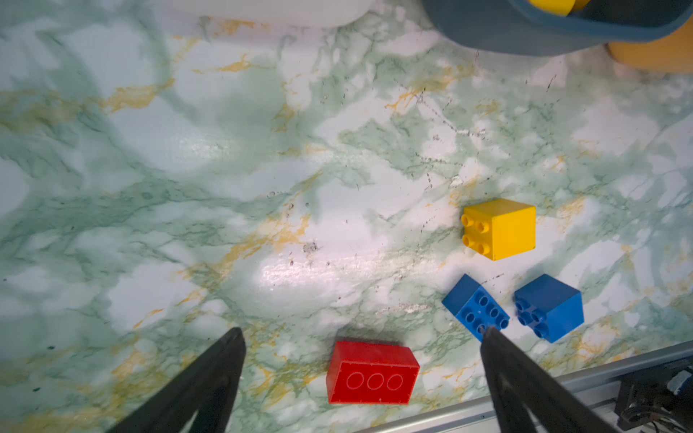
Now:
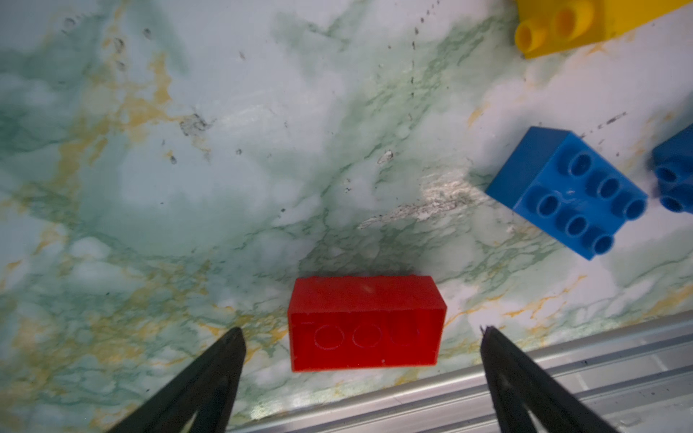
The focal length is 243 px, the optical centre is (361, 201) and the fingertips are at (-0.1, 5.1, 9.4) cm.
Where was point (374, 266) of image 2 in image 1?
[378, 337]
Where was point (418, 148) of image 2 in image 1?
[414, 276]
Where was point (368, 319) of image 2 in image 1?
[378, 370]
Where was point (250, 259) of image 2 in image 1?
[310, 325]
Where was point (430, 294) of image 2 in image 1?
[410, 357]
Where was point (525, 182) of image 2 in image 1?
[461, 303]
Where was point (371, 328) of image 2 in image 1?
[378, 376]
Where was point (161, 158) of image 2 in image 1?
[286, 261]
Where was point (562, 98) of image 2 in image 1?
[478, 263]
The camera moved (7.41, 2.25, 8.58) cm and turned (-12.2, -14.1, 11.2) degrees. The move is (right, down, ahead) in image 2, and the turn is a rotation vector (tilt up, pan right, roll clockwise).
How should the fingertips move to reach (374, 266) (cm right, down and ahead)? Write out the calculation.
In image 1: (378, 337)
Lens distortion: small
With the camera's turn undone = (378, 337) rotated by (12.2, 14.1, -11.2) degrees = (457, 270)
Parallax in x = 457 - 374 = 83 px
Pixels from centre = 457 - 361 = 96 px
Depth = (focal length × move right - pixels from centre × move ahead) / parallax = (243 × 7.41 - 96 × 8.58) / 83 = (1800.63 - 823.68) / 83 = 976.95 / 83 = 11.8 cm
Right of the camera ≈ 0.6 cm
Down from the camera ≈ 3.0 cm
From the fingertips = (right, down, depth) - fingertips = (0.6, 3.0, 11.8) - (-0.1, 5.1, 9.4) = (0.7, -2.1, 2.4) cm
Between the fingers? no
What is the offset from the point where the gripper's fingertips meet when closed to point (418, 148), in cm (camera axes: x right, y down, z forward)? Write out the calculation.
In image 1: (414, 276)
Lens distortion: small
With the camera's turn undone = (414, 276) rotated by (12.2, 14.1, -11.2) degrees = (488, 208)
Parallax in x = 488 - 418 = 70 px
Pixels from centre = 488 - 361 = 127 px
Depth = (focal length × move right - pixels from centre × move ahead) / parallax = (243 × 7.41 - 127 × 8.58) / 70 = (1800.63 - 1089.66) / 70 = 710.97 / 70 = 10.2 cm
Right of the camera ≈ 2.4 cm
Down from the camera ≈ -2.0 cm
From the fingertips = (right, down, depth) - fingertips = (2.4, -2.0, 10.2) - (-0.1, 5.1, 9.4) = (2.5, -7.1, 0.8) cm
Between the fingers? no
